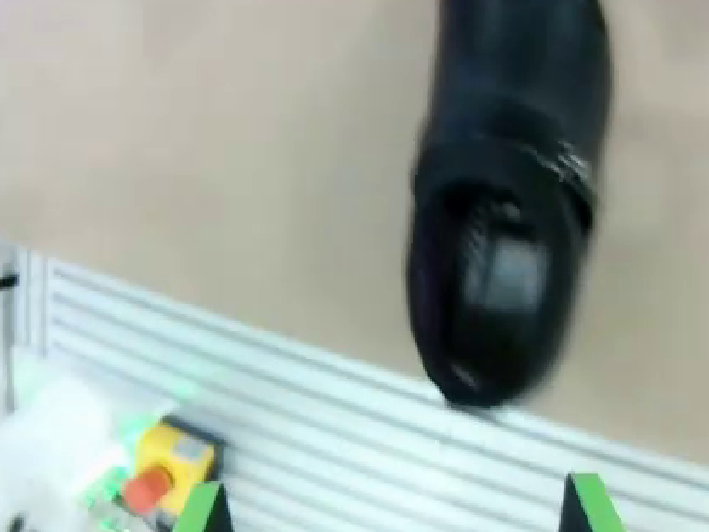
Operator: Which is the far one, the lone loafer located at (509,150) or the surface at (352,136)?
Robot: It would be the surface at (352,136).
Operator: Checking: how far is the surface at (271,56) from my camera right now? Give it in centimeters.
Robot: It's roughly 35.7cm from the lens.
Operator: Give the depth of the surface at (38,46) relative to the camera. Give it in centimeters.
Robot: 42.5cm.
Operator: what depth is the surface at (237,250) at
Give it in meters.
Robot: Depth: 0.394m.
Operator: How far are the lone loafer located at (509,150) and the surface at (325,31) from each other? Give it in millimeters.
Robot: Around 162mm, point to point.
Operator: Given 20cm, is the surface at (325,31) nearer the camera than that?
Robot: no
